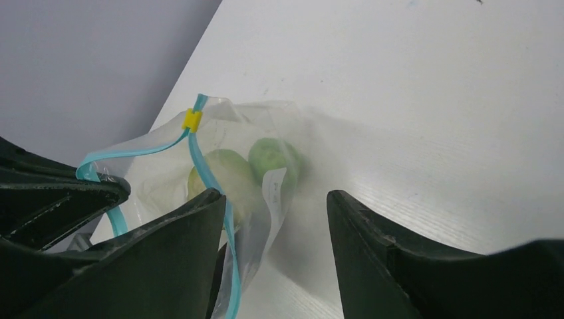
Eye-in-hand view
1. How far away does point (219,58) sit from the point where this was shot in m? Tell me briefly.
Depth: 0.602m.
2. Hey, which is nearer the camera, point (332,34) or point (477,84)? Tell me briefly.
Point (477,84) is in front.
3. I'd like the distance from the camera to point (40,86). I need it in m. Tell me briefly.
0.502m.
